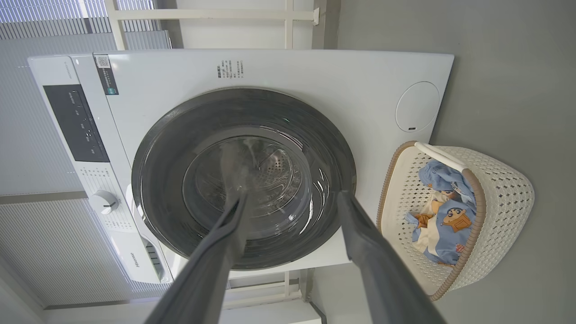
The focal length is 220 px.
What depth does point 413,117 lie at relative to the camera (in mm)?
475

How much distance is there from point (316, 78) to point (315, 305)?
1764 millimetres

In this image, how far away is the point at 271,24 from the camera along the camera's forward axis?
1.088m

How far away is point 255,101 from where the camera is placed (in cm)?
36.5

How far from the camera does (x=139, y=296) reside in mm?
1798

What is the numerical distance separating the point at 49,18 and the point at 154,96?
4.352ft

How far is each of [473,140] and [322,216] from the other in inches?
13.54

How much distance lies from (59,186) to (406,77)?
195.3 cm

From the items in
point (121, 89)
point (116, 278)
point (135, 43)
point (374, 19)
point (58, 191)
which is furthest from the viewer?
point (116, 278)

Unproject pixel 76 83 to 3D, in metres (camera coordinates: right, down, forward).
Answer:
(-0.359, -0.135, 0.366)

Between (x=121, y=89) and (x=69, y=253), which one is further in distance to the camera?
(x=69, y=253)

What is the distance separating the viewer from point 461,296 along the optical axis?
0.471 metres

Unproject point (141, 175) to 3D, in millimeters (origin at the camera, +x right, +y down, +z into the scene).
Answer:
(-269, 24, 408)

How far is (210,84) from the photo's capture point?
0.385m

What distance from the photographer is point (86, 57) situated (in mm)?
348

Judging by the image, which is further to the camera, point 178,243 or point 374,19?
point 374,19

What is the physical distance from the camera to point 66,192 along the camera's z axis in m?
1.366

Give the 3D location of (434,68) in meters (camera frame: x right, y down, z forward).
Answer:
(0.294, -0.186, 0.433)

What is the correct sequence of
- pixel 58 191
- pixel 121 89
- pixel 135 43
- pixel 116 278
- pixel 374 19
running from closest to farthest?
pixel 121 89, pixel 374 19, pixel 135 43, pixel 58 191, pixel 116 278

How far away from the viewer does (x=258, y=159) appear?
50.8 cm

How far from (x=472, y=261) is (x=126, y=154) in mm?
625

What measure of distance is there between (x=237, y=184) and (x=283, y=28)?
0.929 m

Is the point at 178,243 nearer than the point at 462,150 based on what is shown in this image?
No
